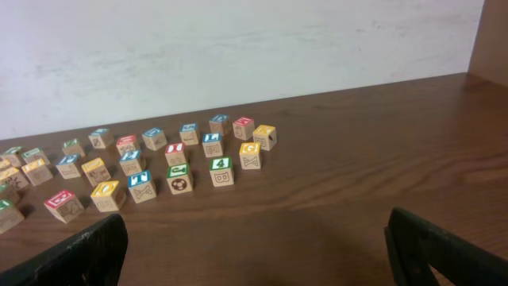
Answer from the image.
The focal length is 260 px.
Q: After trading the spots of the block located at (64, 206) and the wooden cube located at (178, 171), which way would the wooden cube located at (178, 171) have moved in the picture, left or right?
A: left
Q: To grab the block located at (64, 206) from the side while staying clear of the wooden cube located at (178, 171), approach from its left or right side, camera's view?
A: left
